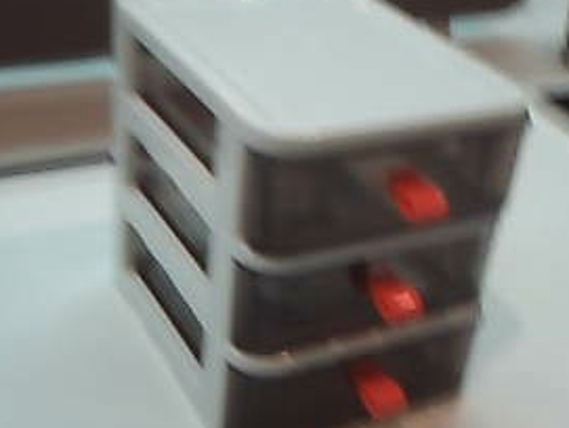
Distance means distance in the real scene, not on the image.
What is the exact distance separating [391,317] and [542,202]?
271 mm

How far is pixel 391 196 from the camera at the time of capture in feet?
1.178

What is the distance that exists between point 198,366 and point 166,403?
2.8 cm

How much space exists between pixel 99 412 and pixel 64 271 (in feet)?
0.359

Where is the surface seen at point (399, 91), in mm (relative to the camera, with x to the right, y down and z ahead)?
(44, -47, 361)

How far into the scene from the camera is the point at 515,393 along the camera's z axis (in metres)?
0.464

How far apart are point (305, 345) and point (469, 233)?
0.081m

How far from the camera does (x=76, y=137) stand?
64.3cm

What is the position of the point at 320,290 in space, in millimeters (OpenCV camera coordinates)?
(14, 30, 374)

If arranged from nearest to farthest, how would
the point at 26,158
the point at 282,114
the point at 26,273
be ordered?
1. the point at 282,114
2. the point at 26,273
3. the point at 26,158

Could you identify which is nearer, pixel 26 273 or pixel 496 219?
pixel 496 219

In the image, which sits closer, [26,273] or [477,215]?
[477,215]

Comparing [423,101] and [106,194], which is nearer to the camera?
[423,101]

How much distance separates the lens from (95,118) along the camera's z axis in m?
0.666

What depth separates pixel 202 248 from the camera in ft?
1.300

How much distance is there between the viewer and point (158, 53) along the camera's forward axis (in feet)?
1.276

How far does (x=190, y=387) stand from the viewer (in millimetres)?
435

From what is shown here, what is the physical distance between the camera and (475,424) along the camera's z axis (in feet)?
1.450

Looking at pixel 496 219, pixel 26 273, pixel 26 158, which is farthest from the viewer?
pixel 26 158

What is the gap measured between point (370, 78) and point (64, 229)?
0.248 m

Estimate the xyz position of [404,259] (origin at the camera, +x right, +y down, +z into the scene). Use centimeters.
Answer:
(4.8, 1.8, 38.0)

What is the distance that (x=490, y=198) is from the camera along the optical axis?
0.386 meters

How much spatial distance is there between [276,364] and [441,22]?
1.869ft
